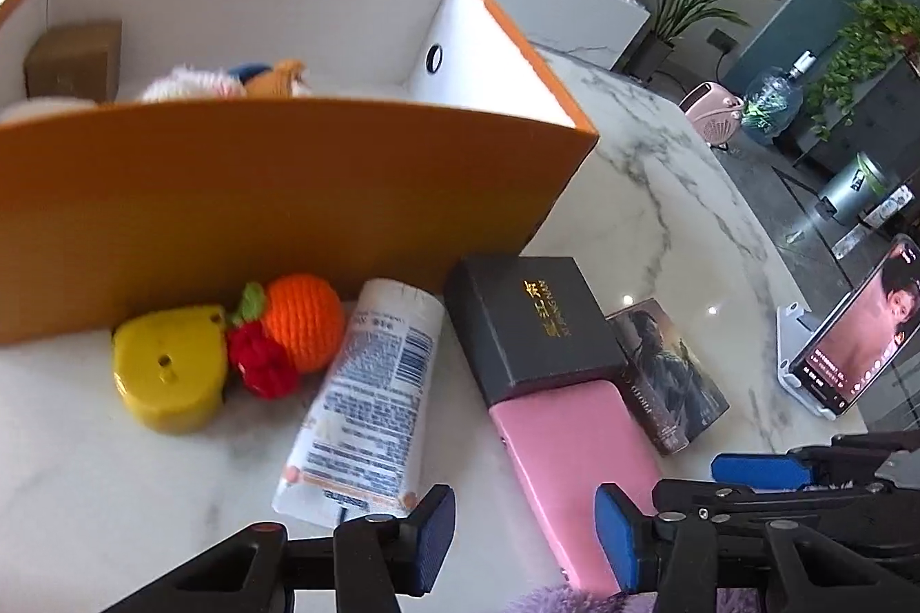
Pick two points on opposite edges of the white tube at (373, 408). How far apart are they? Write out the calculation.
Physical size ≈ 4.7 cm
Edge pixels: (319, 390), (425, 427)
Size in the image = √((425 - 319)² + (427 - 390)²) = 112 px
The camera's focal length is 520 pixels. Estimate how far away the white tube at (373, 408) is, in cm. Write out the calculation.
Distance from the camera = focal length × physical size / size in the image = 520 × 4.7 / 112 = 21.8 cm
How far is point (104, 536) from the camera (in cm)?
13.8
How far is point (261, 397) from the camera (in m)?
0.20
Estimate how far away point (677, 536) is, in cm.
9.1
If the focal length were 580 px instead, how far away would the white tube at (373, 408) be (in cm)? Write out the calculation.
Distance from the camera = focal length × physical size / size in the image = 580 × 4.7 / 112 = 24.3 cm
